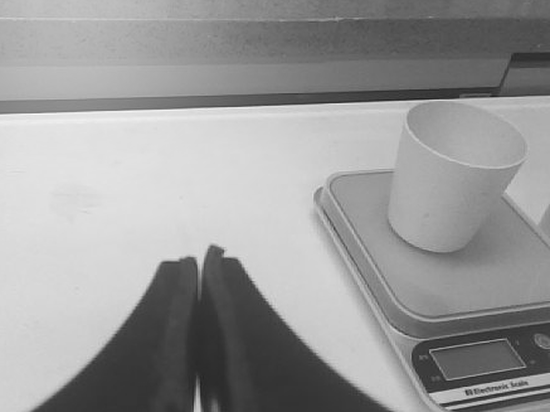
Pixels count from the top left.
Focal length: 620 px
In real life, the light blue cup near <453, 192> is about ten centimetres long.
